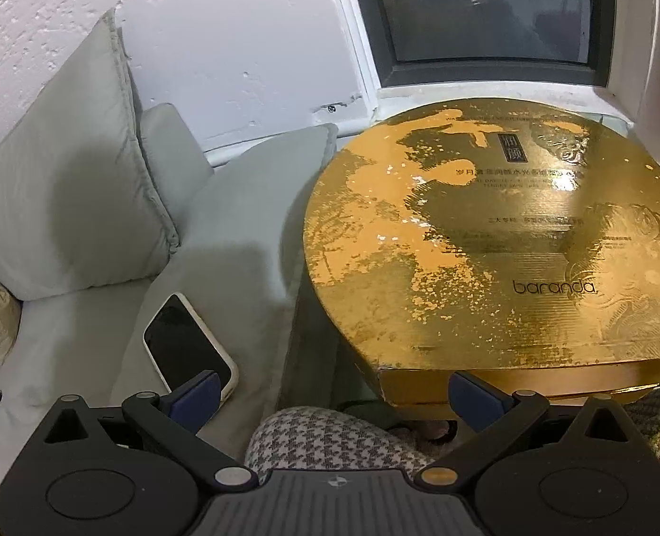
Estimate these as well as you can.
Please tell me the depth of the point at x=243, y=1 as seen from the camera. around 41.0 cm
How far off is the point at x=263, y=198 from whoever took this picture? around 45.6 cm
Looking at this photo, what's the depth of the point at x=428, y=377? around 19.1 cm
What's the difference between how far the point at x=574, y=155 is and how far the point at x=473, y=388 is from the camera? around 14.7 cm
